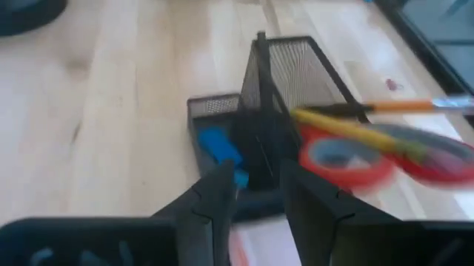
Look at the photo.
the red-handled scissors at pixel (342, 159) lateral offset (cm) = right by 4
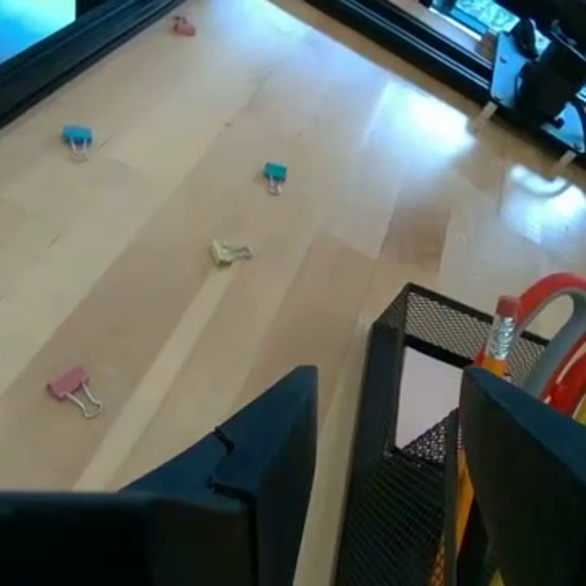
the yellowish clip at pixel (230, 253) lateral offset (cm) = left by 8
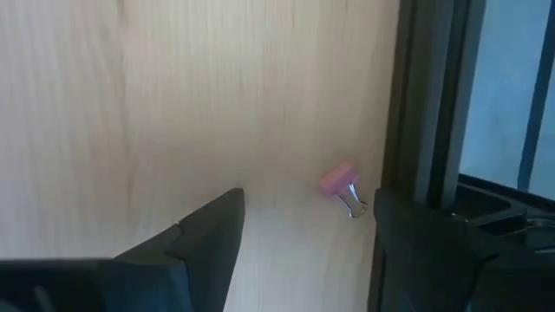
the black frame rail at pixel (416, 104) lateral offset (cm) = right by 4
